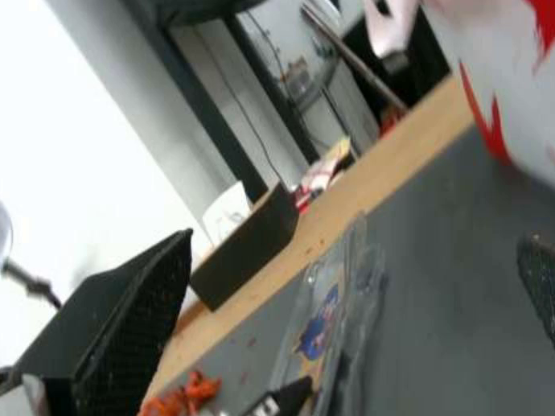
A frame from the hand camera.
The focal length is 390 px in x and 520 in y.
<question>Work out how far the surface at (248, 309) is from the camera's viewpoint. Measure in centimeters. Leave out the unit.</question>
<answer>67.0</answer>
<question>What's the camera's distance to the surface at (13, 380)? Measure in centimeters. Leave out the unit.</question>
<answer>7.3</answer>
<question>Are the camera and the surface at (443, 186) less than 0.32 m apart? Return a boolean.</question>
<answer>False</answer>
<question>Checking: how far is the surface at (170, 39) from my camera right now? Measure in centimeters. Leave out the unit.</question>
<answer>95.0</answer>
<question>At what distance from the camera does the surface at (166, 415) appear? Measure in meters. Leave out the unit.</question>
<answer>0.542</answer>
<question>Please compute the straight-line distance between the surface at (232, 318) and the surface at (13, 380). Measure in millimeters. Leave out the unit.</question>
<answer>653</answer>
